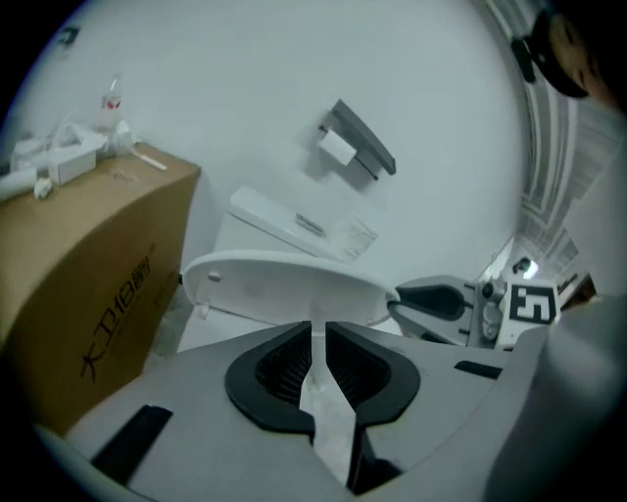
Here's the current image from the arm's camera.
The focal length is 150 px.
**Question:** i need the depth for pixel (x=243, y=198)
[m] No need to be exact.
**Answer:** About 0.27 m.

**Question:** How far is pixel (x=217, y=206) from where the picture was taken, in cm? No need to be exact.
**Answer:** The camera is 48 cm from pixel (x=217, y=206).

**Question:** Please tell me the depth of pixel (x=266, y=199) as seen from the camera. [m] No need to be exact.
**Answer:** Its depth is about 0.33 m.

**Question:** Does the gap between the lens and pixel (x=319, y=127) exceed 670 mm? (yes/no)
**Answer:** no

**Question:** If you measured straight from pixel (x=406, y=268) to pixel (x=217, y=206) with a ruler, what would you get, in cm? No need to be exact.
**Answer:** Straight line: 109 cm.

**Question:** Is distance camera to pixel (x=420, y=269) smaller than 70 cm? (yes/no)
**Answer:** no

